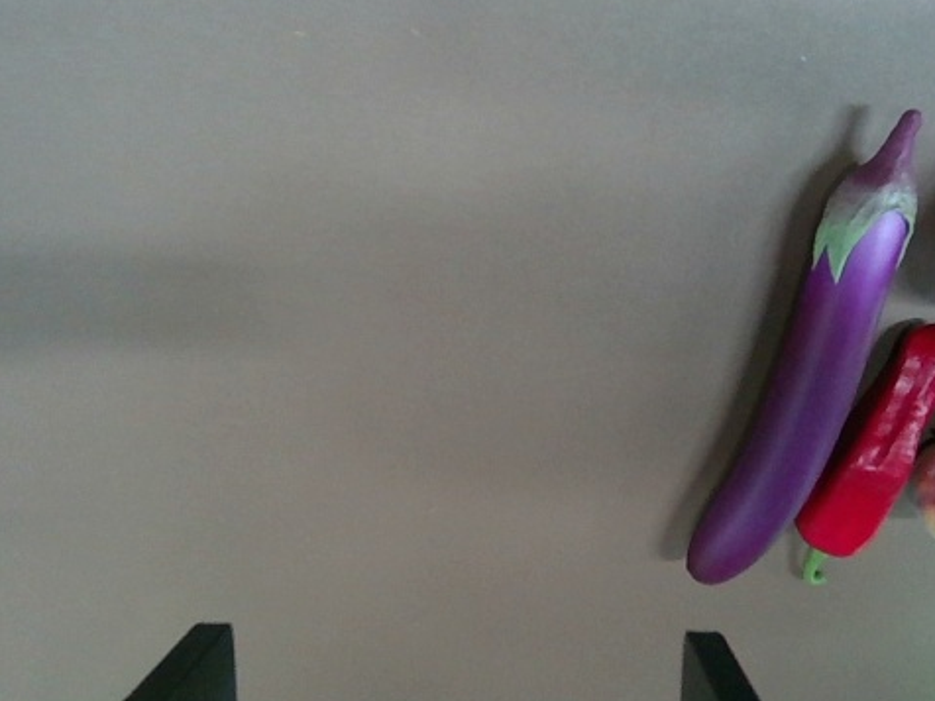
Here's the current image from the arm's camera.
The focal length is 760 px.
Query: If a banner gradually covered the image from the top down, which of the long purple eggplant or the red chili at pixel x=865, y=476 would be hidden first?
Result: the long purple eggplant
Query: Could the gripper sweep through the whole left half of the photo and hit the long purple eggplant?
Result: no
